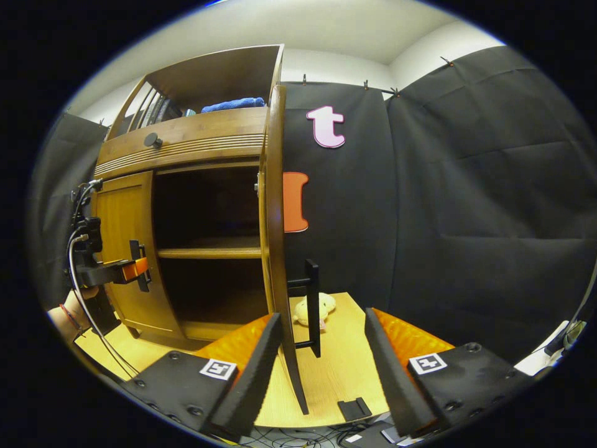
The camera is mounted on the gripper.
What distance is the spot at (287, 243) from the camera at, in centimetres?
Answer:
The range from the camera to the spot at (287, 243) is 102.2 cm.
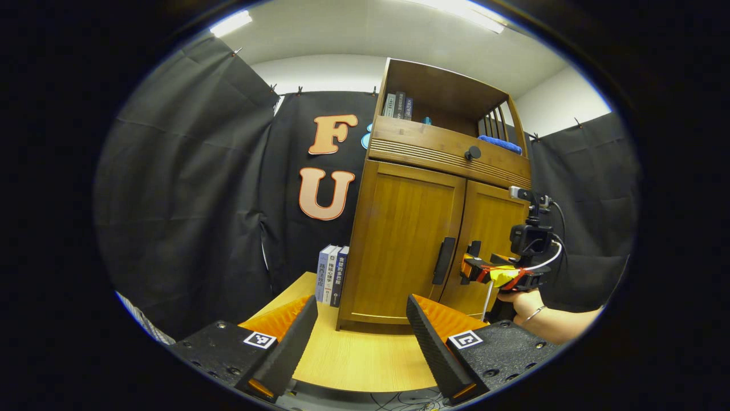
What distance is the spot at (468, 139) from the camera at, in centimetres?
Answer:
The range from the camera to the spot at (468, 139) is 42.2 cm.
